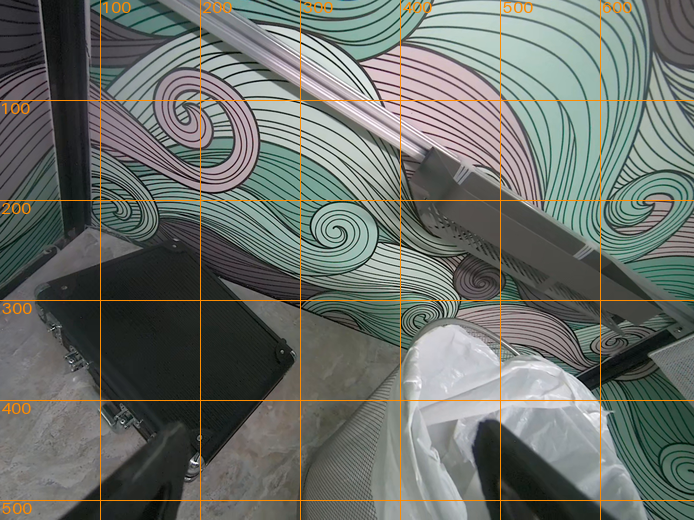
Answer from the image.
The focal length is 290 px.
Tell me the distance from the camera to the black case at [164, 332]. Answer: 389 millimetres
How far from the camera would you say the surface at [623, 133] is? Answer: 460 millimetres
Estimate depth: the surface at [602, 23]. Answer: 386 millimetres
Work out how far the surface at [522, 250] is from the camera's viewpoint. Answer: 383 millimetres
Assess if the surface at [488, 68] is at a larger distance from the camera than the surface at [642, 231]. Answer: no
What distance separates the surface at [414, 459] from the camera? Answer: 204 millimetres
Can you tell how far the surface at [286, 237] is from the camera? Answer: 566 millimetres
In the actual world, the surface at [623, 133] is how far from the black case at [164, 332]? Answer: 720 millimetres
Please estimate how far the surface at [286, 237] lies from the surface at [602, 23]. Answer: 527 millimetres
